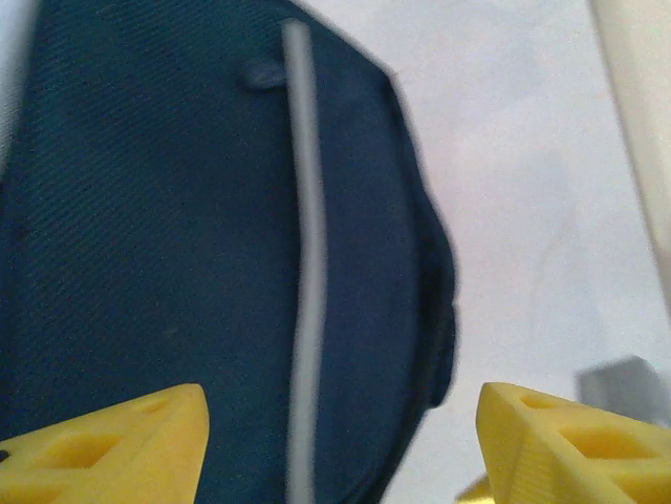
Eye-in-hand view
### What is the depth value of the spot at (150, 26), in centimeters?
17 centimeters

### What is the depth value of the spot at (168, 450), in centimeters?
7 centimeters

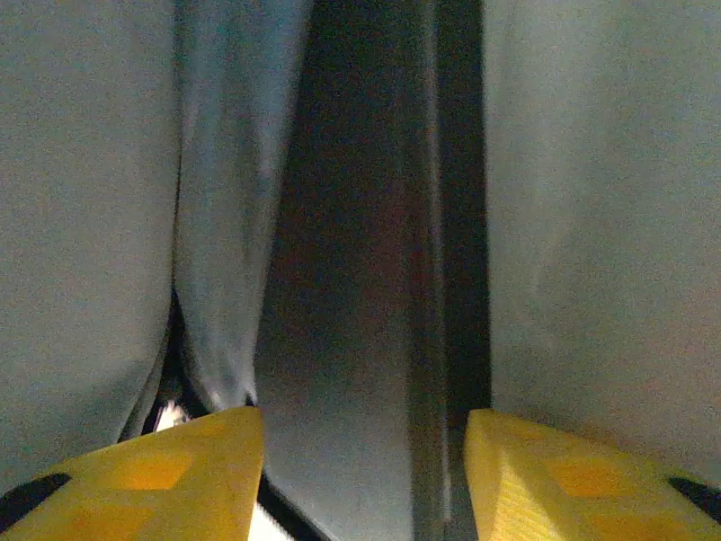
### What is the depth value of the spot at (302, 369), in centimeters?
13 centimeters

### What is the depth value of the spot at (514, 406), in centimeters?
9 centimeters

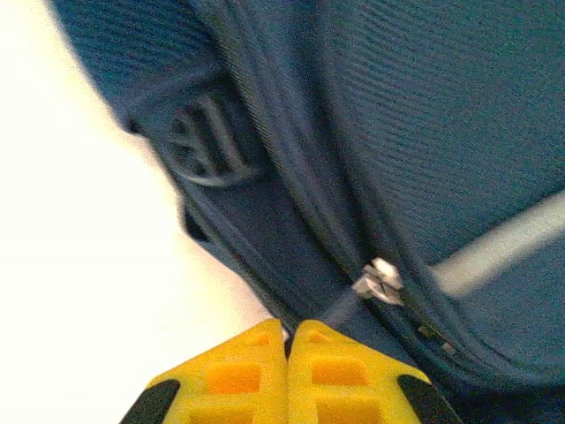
### What is the depth value of the spot at (113, 205), in centimeters?
15 centimeters

### What is the depth value of the spot at (144, 46), in centimeters?
12 centimeters

